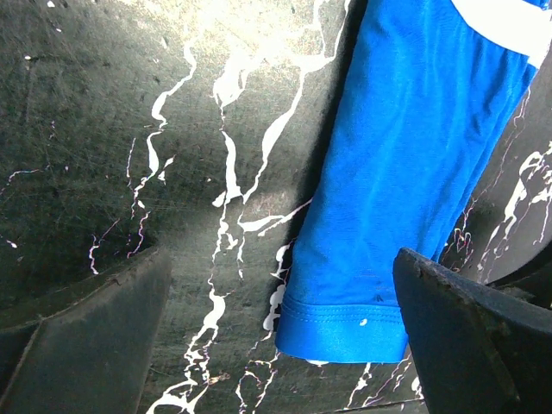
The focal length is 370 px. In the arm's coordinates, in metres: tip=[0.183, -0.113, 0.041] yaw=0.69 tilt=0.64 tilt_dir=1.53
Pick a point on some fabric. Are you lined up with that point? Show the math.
Fabric: at (439, 77)
Where the gripper would land, going straight down: (253, 225)
Offset right in the image ≈ 0.087 m
Offset up in the image ≈ 0.064 m
Image right, in the arm's axes = (cos(yaw), sin(yaw)) = (cos(0.69), sin(0.69)) = (0.771, 0.637)
Image up, in the arm's axes = (-sin(yaw), cos(yaw)) = (-0.637, 0.771)
Move = offset right × image right + offset up × image up = 0.087 × (0.771, 0.637) + 0.064 × (-0.637, 0.771) = (0.026, 0.105) m
New position = tip + move = (0.183, -0.113) + (0.026, 0.105) = (0.209, -0.008) m
Distance to move = √(0.026² + 0.105²) = 0.108 m
Lined up (within 0.02 m)? 0.108 ≥ 0.02, so no
